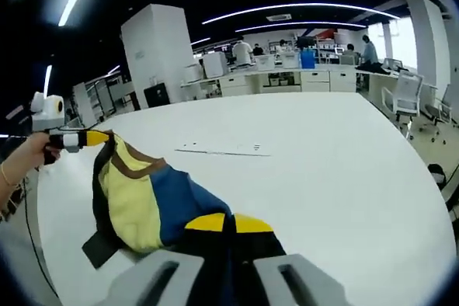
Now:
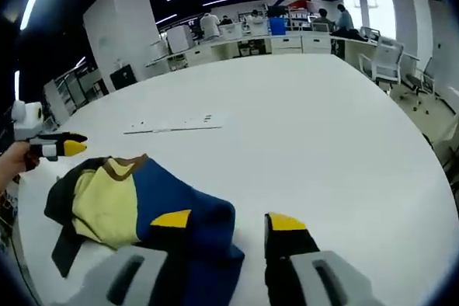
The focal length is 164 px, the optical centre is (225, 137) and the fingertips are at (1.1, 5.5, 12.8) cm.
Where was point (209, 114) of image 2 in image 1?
[256, 143]
